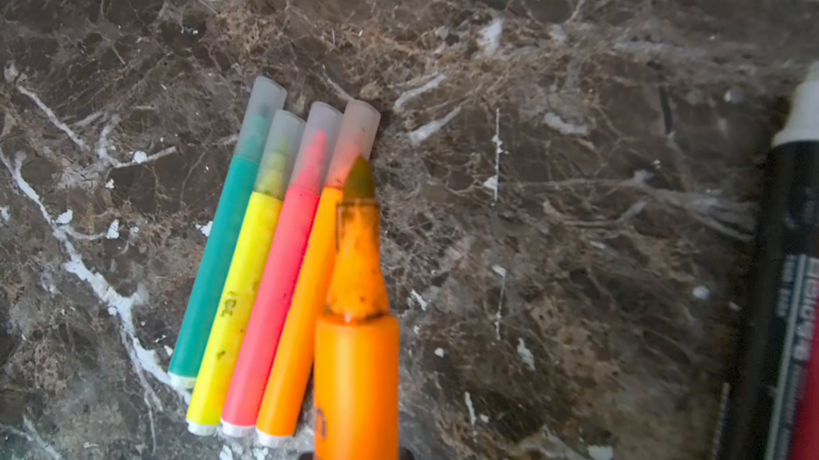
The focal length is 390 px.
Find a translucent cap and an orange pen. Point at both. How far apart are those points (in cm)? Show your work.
Translucent cap: at (284, 135), depth ~ 17.1 cm
Orange pen: at (358, 327), depth ~ 7.8 cm
Gap across the image ~ 6.9 cm
Depth gap = 17.1 - 7.8 = 9.3 cm
Straight-line distance = sqrt(gap across the image**2 + depth gap**2) = sqrt(6.9**2 + 9.3**2) = 11.6 cm
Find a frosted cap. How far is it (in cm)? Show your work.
Location: (362, 116)
Edges: (343, 185), (365, 102)
Span in pixels = sqrt((365 - 343)**2 + (185 - 102)**2) = 86 px
Physical span ~ 3.4 cm
Distance = focal length * physical span / span in pixels = 390 * 3.4 / 86 = 15.4 cm
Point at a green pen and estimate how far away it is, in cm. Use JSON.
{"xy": [269, 95], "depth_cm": 18.0}
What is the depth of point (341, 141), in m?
0.16
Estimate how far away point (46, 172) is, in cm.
23.5
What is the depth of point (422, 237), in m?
0.16
